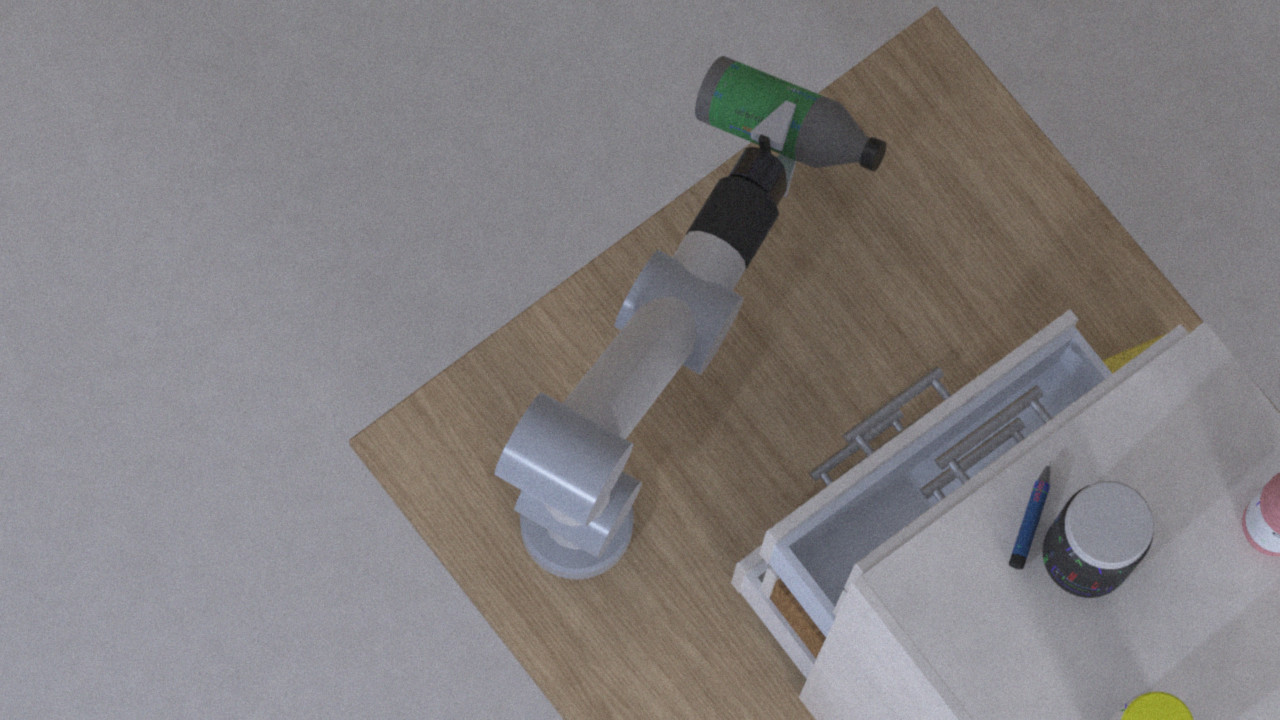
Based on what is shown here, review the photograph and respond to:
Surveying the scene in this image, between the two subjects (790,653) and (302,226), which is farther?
(302,226)

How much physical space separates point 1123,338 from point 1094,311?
3.9 centimetres

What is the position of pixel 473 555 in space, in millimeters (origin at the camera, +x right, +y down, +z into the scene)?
(-159, 187, 3325)

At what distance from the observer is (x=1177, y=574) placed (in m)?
2.78

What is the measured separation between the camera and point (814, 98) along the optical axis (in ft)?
10.60

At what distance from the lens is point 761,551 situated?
308.7 cm

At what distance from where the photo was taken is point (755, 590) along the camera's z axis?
10.634 feet

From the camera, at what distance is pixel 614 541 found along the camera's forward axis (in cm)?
329.8

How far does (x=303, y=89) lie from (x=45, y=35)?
12.72 inches

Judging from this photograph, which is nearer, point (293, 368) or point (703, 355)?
point (703, 355)

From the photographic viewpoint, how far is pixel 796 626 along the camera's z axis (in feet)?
10.42

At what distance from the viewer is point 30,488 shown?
13.466 ft

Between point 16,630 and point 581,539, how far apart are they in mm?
1113

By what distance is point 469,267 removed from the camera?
4192mm

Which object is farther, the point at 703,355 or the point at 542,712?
the point at 542,712

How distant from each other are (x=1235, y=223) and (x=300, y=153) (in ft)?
3.75

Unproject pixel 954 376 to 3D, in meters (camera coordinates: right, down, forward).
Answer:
(0.306, 0.016, 3.387)
